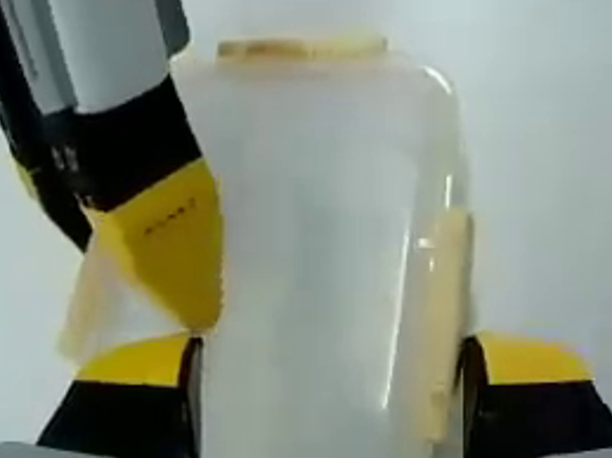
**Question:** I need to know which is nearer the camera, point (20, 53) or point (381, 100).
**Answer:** point (20, 53)

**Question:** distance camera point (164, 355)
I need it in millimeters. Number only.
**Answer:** 105

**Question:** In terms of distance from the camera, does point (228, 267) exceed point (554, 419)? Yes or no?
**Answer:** Yes.

